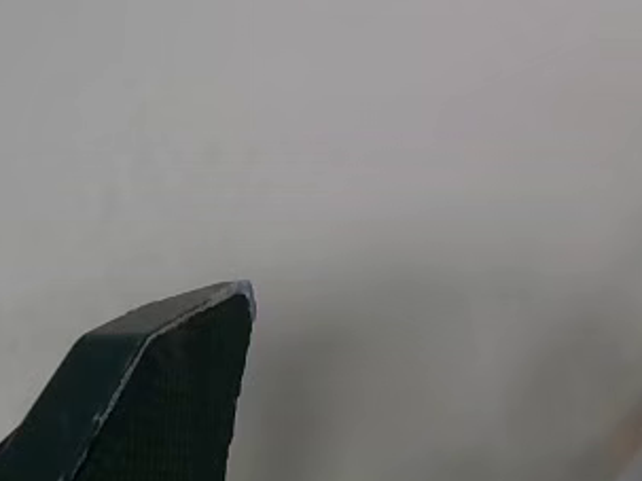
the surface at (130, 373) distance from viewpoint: 2.9 inches
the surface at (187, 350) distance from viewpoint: 3.3 inches
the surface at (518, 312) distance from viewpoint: 6.7 inches
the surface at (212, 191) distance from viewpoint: 8.6 inches
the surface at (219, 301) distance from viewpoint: 3.7 inches
